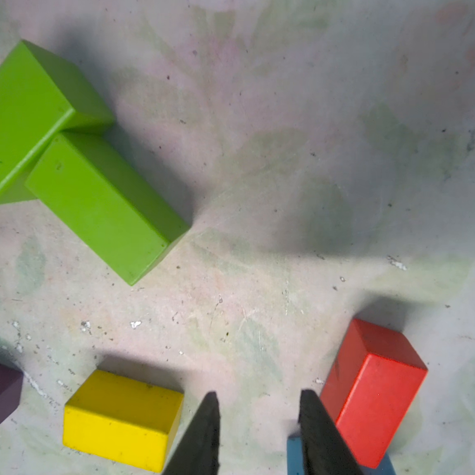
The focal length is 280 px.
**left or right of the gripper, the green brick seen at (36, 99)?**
Left

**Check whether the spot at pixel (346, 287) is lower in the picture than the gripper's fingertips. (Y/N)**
N

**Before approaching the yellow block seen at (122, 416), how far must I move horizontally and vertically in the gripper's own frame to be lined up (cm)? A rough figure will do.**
Left by 7 cm and down by 6 cm

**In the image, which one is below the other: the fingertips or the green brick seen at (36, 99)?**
The fingertips

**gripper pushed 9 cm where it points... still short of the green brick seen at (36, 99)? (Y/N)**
N

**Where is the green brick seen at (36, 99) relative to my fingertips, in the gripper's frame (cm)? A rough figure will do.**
Left by 9 cm, up by 9 cm and forward by 6 cm

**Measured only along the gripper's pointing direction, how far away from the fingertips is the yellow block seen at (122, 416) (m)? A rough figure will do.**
0.03 m

